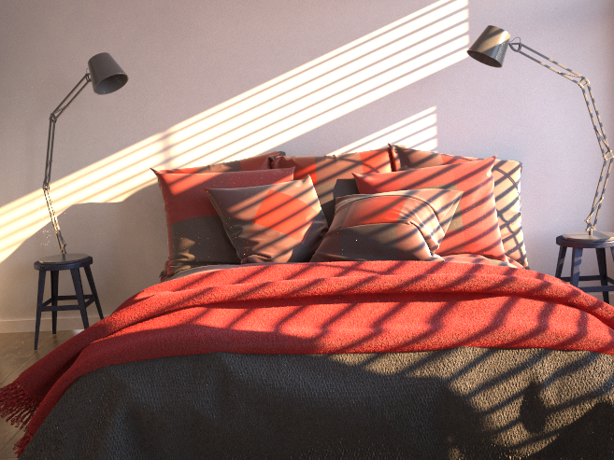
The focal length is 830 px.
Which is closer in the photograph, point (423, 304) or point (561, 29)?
point (423, 304)

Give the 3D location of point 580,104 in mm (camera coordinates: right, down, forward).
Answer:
(1544, -713, 4793)

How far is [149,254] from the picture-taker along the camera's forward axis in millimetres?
4969

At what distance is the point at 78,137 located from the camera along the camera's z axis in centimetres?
488

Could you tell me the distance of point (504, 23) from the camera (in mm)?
4737

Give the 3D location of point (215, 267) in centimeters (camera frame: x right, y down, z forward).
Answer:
(-44, 18, 391)

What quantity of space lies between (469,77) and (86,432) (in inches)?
122

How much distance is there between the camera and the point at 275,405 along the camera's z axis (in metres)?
2.63

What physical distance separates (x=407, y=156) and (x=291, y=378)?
7.24 ft

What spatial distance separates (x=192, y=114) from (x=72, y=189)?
0.86 metres

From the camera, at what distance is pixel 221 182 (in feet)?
14.3

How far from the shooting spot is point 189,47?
15.7 feet

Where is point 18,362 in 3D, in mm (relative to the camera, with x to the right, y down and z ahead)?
(-1561, 718, 4382)

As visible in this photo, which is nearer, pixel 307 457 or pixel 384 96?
pixel 307 457

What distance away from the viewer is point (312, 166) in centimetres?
456

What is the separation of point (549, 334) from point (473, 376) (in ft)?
0.95

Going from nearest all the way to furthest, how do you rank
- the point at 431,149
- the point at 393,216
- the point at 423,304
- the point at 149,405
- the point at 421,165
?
the point at 149,405 < the point at 423,304 < the point at 393,216 < the point at 421,165 < the point at 431,149

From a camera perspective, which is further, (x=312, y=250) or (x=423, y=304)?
(x=312, y=250)

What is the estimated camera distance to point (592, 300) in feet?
9.57

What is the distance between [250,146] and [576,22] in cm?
195

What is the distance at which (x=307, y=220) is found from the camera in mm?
4148

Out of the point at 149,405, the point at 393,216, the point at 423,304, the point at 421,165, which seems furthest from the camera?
the point at 421,165

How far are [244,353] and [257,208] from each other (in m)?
1.46
